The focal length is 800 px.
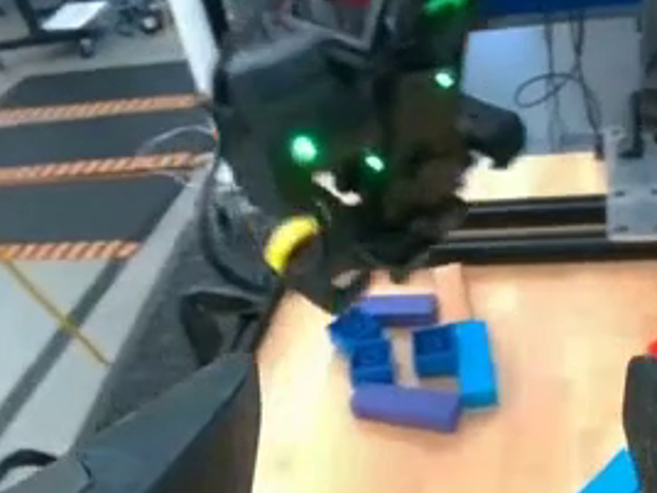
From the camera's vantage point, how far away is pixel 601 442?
0.50m

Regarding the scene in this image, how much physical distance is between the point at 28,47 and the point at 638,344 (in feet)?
14.32

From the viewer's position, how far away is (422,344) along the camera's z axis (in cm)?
59.0

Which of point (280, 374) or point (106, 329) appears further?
point (106, 329)

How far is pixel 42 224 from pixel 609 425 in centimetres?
249.9

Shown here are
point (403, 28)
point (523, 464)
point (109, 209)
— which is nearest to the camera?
point (403, 28)

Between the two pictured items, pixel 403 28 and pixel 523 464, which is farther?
pixel 523 464

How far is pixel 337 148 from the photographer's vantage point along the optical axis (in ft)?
1.22

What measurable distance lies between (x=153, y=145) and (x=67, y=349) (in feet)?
3.61

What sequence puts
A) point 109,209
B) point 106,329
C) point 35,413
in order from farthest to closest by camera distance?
point 109,209, point 106,329, point 35,413

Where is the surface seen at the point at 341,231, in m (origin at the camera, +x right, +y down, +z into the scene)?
(0.008, -0.008, 0.423)

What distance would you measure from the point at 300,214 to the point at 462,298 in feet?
0.91

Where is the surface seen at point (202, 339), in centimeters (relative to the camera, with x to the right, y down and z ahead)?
(-10.8, 8.1, 69.2)

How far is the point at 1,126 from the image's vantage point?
353.6 cm

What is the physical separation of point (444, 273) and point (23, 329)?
73.72 inches

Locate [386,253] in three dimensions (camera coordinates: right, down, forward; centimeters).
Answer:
(3.4, 0.4, 46.1)

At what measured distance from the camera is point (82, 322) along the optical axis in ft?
7.33

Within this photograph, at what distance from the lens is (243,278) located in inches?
27.67

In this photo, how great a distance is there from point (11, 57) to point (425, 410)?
14.063 ft

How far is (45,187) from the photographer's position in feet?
9.67

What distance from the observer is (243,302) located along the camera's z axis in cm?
66.4

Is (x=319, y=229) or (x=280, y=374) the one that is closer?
(x=319, y=229)

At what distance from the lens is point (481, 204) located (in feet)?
2.38
